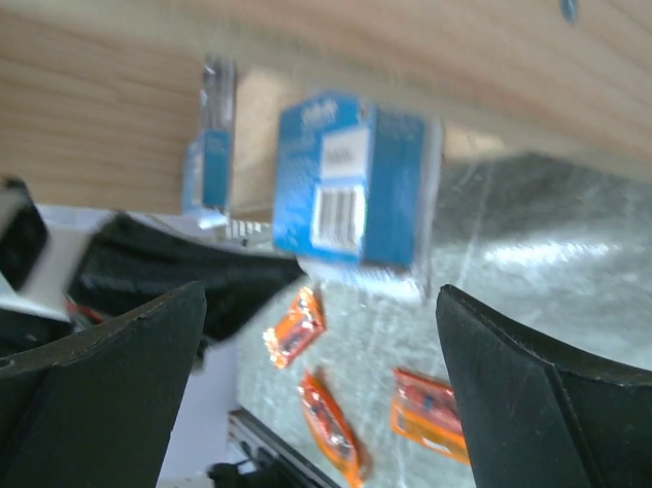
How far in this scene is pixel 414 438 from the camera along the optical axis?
43.3 cm

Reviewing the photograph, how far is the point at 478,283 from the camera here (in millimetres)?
379

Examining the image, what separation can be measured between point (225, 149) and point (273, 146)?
95mm

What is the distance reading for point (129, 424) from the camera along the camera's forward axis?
0.097 m

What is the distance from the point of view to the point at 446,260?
0.414 metres

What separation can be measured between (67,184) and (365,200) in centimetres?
33.6

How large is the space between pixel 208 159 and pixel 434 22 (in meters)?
0.289

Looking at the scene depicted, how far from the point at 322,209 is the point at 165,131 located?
30.3 centimetres

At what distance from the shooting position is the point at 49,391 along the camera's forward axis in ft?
0.232

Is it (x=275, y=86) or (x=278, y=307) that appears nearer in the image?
(x=275, y=86)

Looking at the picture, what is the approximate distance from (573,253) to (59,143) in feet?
1.471

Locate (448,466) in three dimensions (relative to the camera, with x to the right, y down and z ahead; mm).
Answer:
(121, 221, 397)

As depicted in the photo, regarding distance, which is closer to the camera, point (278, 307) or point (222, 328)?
point (222, 328)

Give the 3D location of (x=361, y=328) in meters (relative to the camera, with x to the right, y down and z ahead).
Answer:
(0.046, 0.112, 0.537)

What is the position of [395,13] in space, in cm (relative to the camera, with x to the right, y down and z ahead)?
(1.4, -4.6, 8.0)

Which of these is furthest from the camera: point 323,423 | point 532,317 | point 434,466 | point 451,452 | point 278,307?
point 278,307

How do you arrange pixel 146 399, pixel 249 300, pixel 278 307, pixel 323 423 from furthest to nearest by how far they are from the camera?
pixel 278 307, pixel 323 423, pixel 249 300, pixel 146 399

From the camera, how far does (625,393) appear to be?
0.051 metres

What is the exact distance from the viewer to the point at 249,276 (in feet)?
0.815

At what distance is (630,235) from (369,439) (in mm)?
380

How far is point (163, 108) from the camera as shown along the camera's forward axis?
1.366 feet

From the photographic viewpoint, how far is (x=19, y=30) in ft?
1.158

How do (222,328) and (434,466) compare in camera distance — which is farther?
(434,466)
